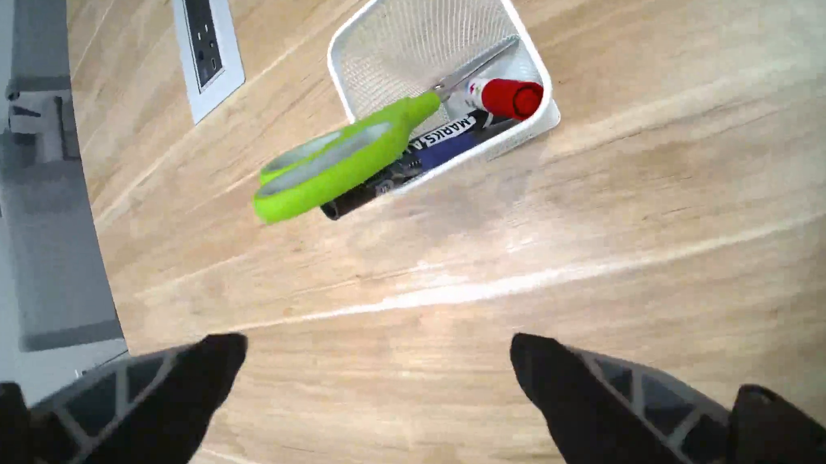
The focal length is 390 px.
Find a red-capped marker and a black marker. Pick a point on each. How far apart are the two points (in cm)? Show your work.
Red-capped marker: pixel (504, 98), depth ≈ 17.3 cm
Black marker: pixel (424, 152), depth ≈ 19.2 cm
Difference across the image ≈ 4.0 cm
Depth difference = 19.2 − 17.3 = 1.9 cm
Straight-line distance = √(difference across the image² + depth difference²) = √(4.0² + 1.9²) = 4.4 cm
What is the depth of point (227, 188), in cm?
46.8
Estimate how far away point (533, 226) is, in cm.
26.9
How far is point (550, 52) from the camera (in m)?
0.246
